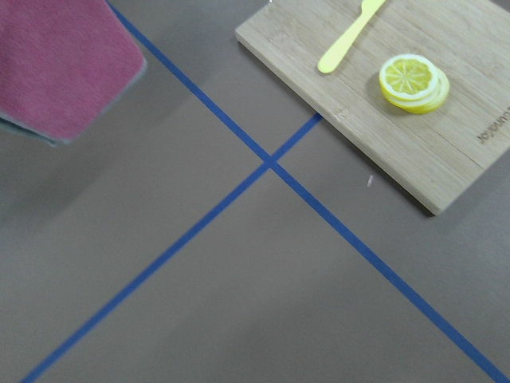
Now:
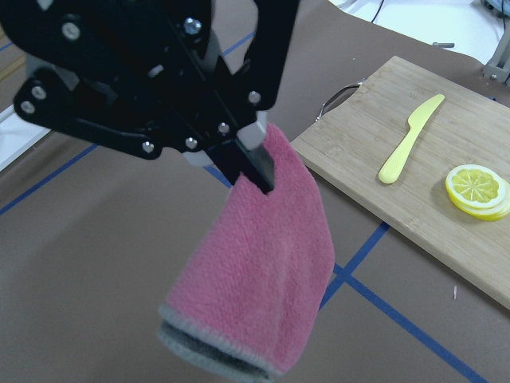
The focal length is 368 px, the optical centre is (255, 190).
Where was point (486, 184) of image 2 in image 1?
[420, 75]
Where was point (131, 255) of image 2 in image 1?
[79, 139]
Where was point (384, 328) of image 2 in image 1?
[297, 209]
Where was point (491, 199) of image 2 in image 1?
[420, 90]
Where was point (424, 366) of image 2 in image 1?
[325, 242]
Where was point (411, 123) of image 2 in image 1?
[364, 7]
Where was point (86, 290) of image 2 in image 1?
[39, 168]
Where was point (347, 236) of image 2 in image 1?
[279, 126]
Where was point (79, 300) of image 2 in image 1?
[33, 177]
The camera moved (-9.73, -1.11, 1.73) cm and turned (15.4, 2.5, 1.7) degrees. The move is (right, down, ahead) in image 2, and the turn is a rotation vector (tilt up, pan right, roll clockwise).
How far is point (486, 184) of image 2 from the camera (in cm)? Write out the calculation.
Same point in image 1: (420, 75)
Lens distortion: small
With the camera's turn undone = (420, 75) rotated by (-15.4, -2.5, -1.7) degrees = (392, 174)
Shift in x = 392 - 486 = -94 px
Pixels from centre = 392 - 255 = 137 px
Depth = (focal length * move right - pixels from centre * move ahead) / shift = (368 * (-9.73) - 137 * 1.73) / (-94) = (-3580.64 - 237.01) / (-94) = -3817.65 / (-94) = 40.6 cm
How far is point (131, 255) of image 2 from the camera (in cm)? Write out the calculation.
Same point in image 1: (79, 139)
Lens distortion: small
With the camera's turn undone = (79, 139) rotated by (-15.4, -2.5, -1.7) degrees = (59, 244)
Shift in x = 59 - 131 = -72 px
Pixels from centre = 59 - 255 = -196 px
Depth = (focal length * move right - pixels from centre * move ahead) / shift = (368 * (-9.73) - (-196) * 1.73) / (-72) = (-3580.64 - (-339.08)) / (-72) = -3241.56 / (-72) = 45.0 cm
